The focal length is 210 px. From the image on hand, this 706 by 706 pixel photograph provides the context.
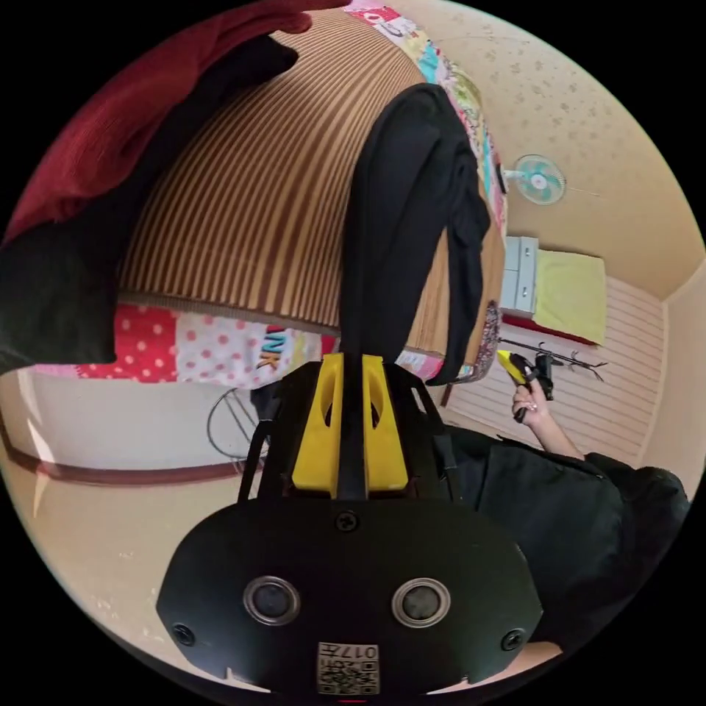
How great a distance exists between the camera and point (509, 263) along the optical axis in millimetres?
1829

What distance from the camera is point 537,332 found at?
1929mm

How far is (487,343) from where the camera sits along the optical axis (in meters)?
1.00

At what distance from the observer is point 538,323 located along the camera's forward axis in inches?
70.84

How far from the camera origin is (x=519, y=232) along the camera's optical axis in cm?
165.6

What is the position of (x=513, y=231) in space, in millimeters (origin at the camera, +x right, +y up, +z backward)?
(1798, 1483, -1700)

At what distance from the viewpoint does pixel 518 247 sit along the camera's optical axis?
173.6 cm

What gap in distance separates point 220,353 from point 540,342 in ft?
9.45

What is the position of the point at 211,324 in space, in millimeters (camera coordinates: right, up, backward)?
(-155, 37, -184)

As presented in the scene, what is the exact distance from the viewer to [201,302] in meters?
0.17

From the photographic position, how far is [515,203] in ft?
4.23

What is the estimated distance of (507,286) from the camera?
1866 millimetres

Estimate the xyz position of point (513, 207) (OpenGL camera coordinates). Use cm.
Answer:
(155.6, 151.8, -136.2)
